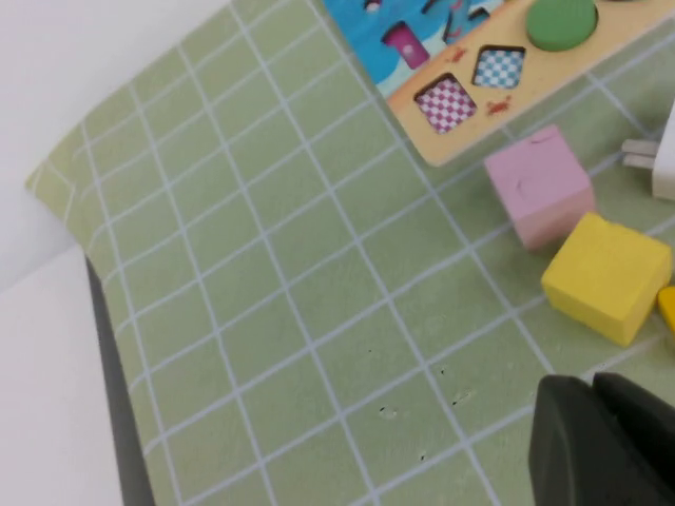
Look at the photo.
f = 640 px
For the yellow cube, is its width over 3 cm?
Yep

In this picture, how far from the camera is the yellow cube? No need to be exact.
Close to 26 cm.

